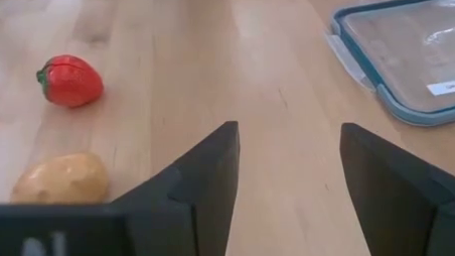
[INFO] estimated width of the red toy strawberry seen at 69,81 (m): 0.046
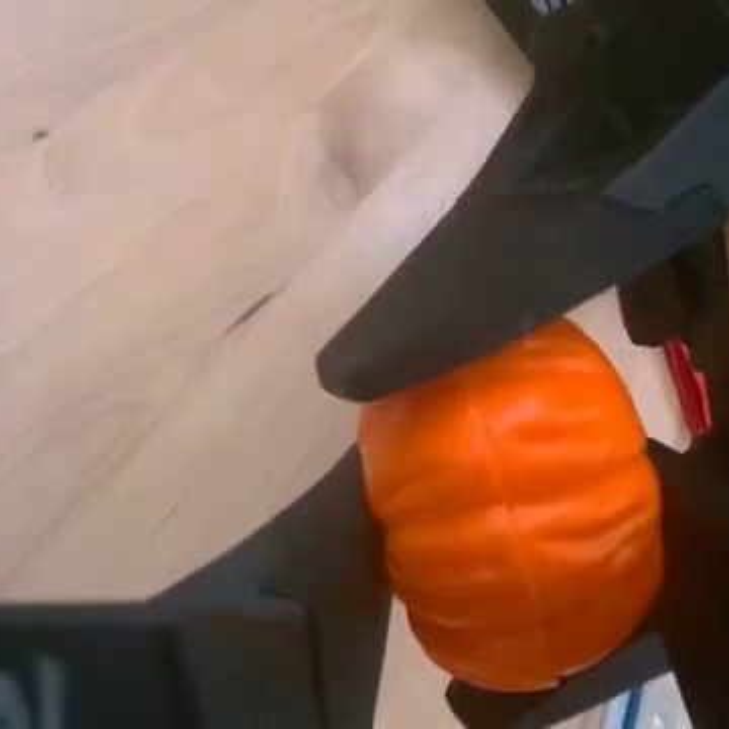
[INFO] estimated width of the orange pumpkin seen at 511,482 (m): 0.036
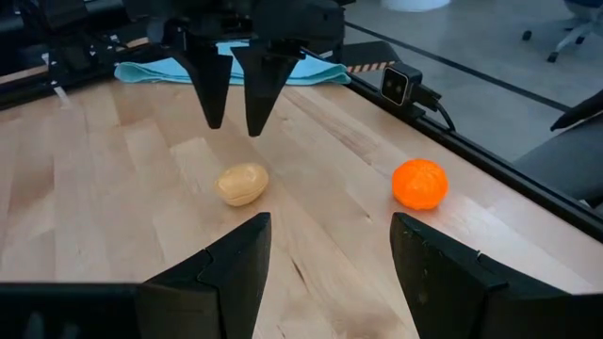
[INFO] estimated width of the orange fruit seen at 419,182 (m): 0.050
